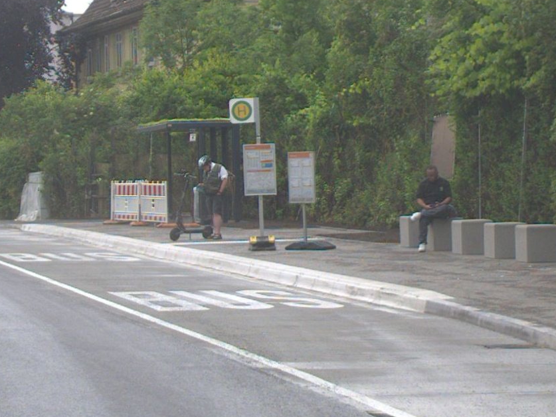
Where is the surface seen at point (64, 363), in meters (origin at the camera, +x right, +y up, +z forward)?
(-1.68, -1.22, 17.89)

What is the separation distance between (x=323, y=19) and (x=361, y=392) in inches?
1699

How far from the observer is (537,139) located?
37.7 metres

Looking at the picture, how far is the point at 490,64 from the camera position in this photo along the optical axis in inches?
1482

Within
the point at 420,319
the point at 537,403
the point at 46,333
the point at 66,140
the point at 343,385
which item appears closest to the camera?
the point at 537,403

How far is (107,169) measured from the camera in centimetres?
6646

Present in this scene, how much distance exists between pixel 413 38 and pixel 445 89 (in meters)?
2.66

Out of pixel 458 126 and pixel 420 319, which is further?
pixel 458 126

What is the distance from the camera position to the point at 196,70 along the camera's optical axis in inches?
2744

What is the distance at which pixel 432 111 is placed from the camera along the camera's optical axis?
146 ft

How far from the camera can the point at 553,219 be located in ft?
119

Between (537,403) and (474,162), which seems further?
(474,162)

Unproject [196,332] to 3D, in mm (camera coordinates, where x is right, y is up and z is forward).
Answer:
(-756, -1148, 21214)

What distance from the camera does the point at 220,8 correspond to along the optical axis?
70927mm

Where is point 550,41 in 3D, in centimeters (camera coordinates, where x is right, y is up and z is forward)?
(411, 251, 3464)

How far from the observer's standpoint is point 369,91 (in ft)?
169

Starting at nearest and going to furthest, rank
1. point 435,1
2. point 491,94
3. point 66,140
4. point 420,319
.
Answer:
point 420,319 → point 491,94 → point 435,1 → point 66,140

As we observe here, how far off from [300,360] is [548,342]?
9.56ft

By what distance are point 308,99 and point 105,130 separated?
45.4ft

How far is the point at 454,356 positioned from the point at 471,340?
1714mm

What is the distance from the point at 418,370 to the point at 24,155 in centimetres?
5404

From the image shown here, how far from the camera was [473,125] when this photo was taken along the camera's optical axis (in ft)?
135

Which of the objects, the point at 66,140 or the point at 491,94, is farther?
the point at 66,140
